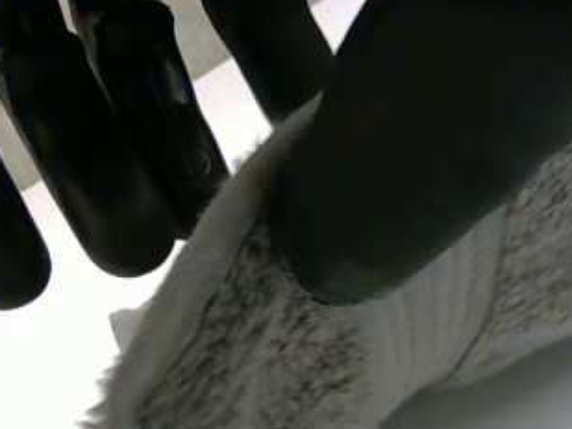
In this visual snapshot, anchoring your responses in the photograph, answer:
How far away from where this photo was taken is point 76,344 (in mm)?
453

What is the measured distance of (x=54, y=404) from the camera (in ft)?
1.336

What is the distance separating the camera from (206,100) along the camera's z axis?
747 mm

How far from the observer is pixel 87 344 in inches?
17.62

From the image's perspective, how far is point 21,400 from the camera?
0.427 m

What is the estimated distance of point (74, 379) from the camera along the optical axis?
41.9 centimetres

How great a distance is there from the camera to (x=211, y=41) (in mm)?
809

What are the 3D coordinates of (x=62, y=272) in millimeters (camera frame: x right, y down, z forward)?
(-175, 45, 553)

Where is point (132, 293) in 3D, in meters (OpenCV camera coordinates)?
(-0.103, 0.053, 0.477)

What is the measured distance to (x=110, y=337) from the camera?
0.442m

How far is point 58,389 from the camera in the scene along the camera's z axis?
0.419 m
